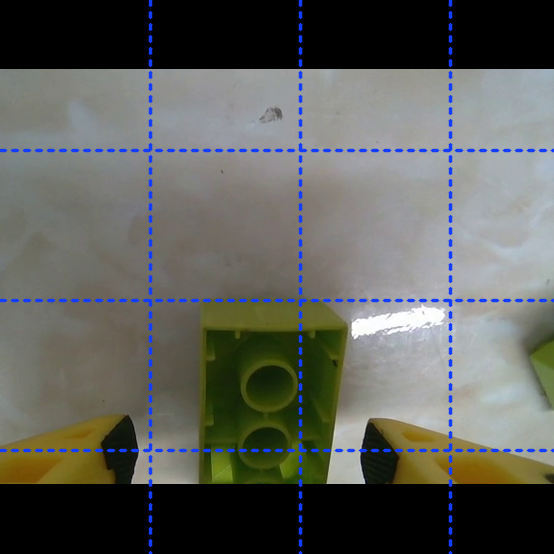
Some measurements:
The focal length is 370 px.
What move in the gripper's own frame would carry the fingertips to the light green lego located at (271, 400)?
Right: 0.6 cm / up: 1.0 cm / forward: 0.1 cm.
